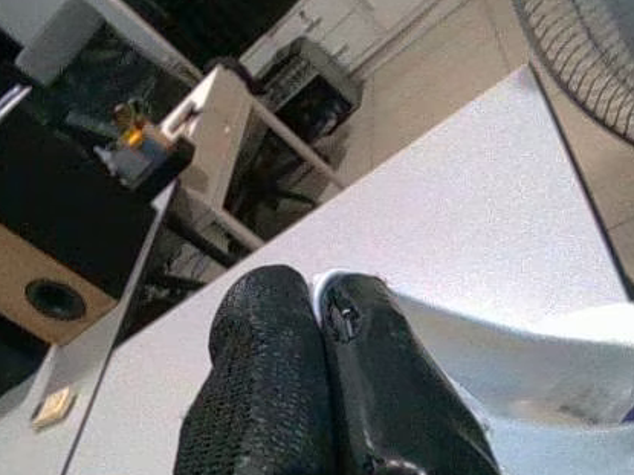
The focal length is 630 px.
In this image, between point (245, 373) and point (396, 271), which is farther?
point (396, 271)

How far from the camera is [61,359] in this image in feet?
3.51

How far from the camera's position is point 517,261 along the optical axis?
46.5cm

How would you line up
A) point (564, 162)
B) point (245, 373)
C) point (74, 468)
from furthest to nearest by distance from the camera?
point (74, 468), point (564, 162), point (245, 373)

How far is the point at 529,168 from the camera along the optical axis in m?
0.51

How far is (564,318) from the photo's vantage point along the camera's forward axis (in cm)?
40.3

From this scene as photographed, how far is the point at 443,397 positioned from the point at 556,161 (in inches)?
18.24

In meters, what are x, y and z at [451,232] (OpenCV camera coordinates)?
(0.110, -0.003, 0.536)

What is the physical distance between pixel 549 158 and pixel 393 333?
0.46m

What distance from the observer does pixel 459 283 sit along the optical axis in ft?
1.62

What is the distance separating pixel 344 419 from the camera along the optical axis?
64 mm

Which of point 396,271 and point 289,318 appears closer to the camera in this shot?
point 289,318

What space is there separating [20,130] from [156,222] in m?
0.29

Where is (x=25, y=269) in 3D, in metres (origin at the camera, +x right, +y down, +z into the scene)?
(-0.488, 0.054, 0.997)

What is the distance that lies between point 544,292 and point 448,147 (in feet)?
0.73

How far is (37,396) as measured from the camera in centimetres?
104.7

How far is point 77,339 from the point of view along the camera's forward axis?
1.07m

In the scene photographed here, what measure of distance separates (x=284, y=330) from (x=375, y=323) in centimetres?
1.1

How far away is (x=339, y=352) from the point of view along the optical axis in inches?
2.88

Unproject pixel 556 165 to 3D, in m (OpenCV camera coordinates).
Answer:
(0.178, -0.053, 0.488)

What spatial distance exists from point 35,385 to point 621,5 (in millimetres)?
1044

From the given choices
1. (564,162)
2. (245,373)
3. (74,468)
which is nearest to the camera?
(245,373)
